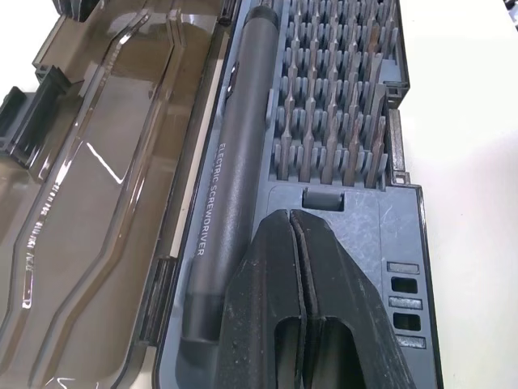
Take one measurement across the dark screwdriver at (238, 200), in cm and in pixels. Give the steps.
Actual span ~ 1.6 cm
Edge pixels: (209, 194), (255, 204)
Span in pixels = sqrt((255 - 209)**2 + (204 - 194)**2) = 47 px
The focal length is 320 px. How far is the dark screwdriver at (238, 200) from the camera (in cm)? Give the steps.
Depth = focal length * actual span / span in pixels = 320 * 1.6 / 47 = 10.9 cm
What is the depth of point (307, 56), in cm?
15.9
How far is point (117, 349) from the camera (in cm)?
10.6
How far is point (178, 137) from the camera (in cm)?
14.3
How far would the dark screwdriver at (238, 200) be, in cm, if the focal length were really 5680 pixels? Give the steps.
Depth = focal length * actual span / span in pixels = 5680 * 1.6 / 47 = 193.4 cm
